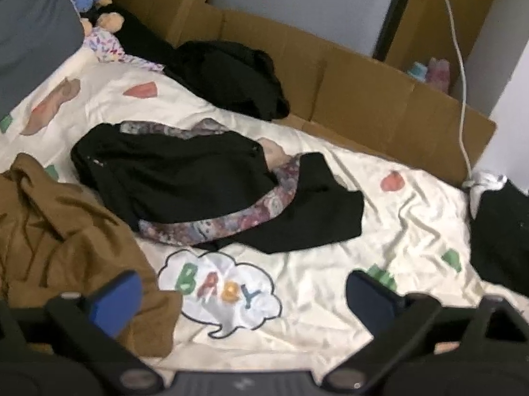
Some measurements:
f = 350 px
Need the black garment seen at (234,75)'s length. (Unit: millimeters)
289 mm
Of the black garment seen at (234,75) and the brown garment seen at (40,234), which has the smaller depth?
The brown garment
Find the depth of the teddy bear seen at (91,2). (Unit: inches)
30.2 in
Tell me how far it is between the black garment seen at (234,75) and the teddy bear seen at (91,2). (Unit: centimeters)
44.8 cm
